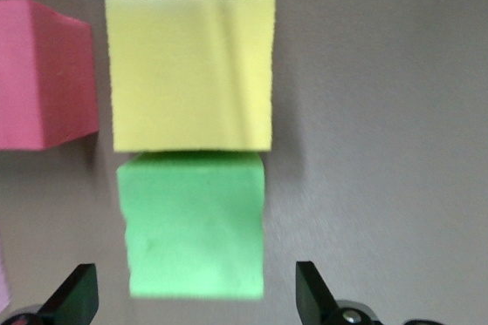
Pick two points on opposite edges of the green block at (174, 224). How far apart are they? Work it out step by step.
Actual span ≈ 5.5 cm
Edge pixels: (126, 224), (262, 226)
Apparent span = sqrt((262 - 126)^2 + (226 - 224)^2) = 136 px
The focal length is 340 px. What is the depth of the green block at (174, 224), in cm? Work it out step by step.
Depth = focal length * actual span / apparent span = 340 * 5.5 / 136 = 13.8 cm
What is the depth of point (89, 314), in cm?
13.9
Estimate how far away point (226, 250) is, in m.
0.14
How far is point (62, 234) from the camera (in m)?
0.21
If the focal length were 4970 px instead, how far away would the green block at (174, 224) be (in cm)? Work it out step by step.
Depth = focal length * actual span / apparent span = 4970 * 5.5 / 136 = 201.0 cm
